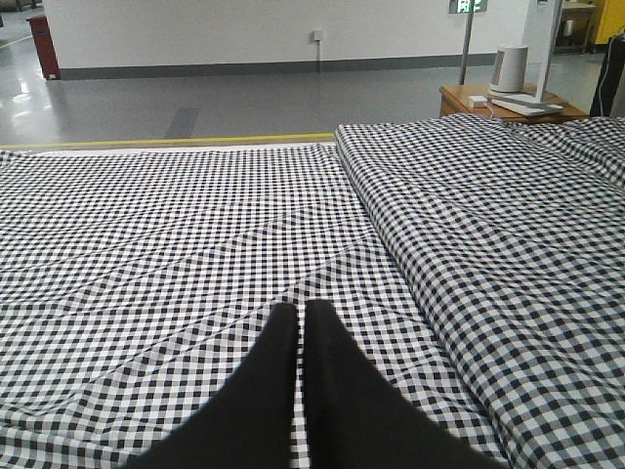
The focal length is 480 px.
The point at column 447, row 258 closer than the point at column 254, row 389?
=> No
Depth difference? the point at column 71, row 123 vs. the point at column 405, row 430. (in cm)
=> 359.3 centimeters
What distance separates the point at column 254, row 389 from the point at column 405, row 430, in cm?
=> 2.5 centimeters
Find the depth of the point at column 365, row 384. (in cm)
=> 8.0 centimeters
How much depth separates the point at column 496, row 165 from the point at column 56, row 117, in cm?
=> 269.2 centimeters
